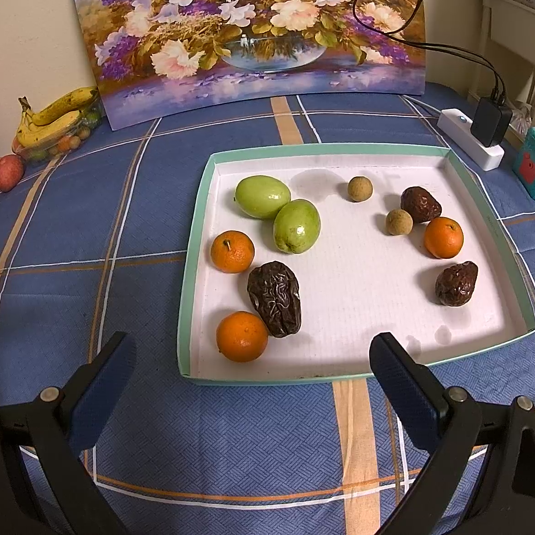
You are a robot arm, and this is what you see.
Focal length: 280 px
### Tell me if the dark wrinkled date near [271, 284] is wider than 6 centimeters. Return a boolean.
False

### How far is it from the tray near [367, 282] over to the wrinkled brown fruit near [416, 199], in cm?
9.2 centimeters.

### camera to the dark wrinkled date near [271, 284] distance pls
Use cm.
19.6 centimeters.

